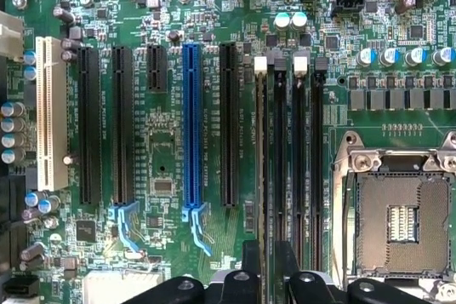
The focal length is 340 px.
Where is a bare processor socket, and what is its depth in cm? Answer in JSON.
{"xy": [403, 223], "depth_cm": 18.4}
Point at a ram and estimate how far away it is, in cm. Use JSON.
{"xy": [265, 171], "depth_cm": 18.8}
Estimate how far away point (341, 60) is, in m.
0.186
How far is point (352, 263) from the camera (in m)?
0.186
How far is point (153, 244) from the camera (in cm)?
19.6
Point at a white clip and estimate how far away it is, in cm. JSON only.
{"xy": [261, 63], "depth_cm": 17.2}
